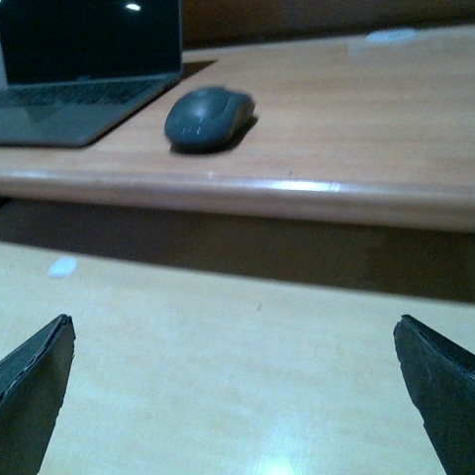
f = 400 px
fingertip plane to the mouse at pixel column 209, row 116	0.233 metres.
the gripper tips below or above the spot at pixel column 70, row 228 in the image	Below.
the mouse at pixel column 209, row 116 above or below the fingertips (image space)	Above.
